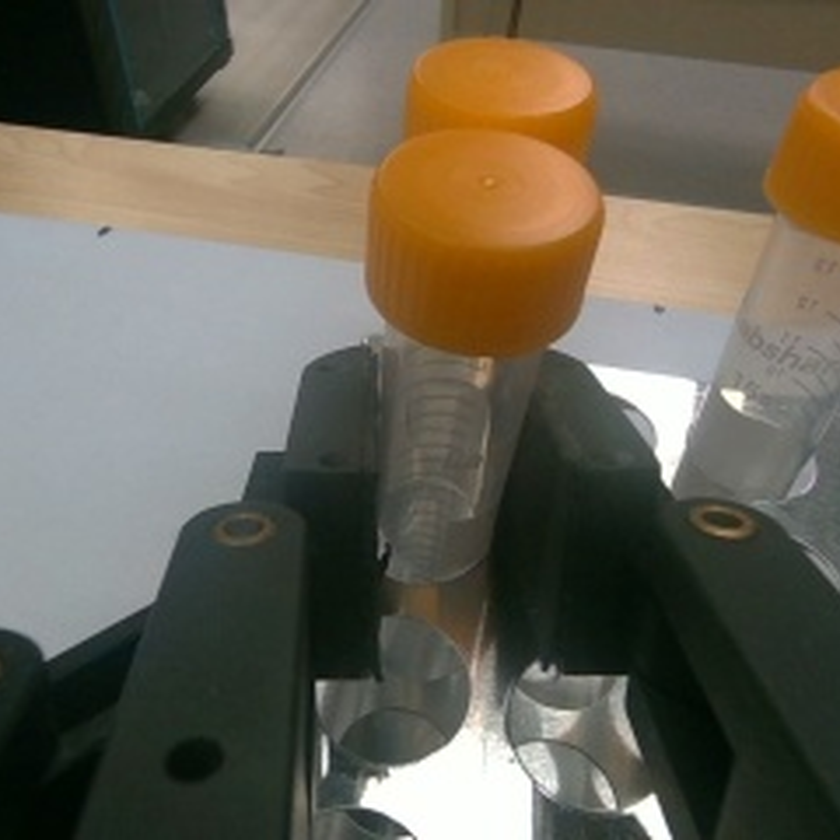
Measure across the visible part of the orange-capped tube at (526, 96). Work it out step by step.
True span ≈ 1.8 cm
Opposite edges: (412, 80), (595, 106)
Span in the image = √((595 − 412)² + (106 − 80)²) = 185 px
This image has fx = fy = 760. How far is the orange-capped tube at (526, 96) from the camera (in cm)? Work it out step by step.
Depth = focal length × true span ÷ span in the image = 760 × 1.8 ÷ 185 = 7.4 cm
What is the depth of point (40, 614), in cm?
17.7
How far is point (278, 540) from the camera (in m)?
0.072
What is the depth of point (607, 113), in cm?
183.7
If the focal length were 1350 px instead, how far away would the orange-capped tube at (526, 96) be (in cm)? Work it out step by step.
Depth = focal length × true span ÷ span in the image = 1350 × 1.8 ÷ 185 = 13.1 cm
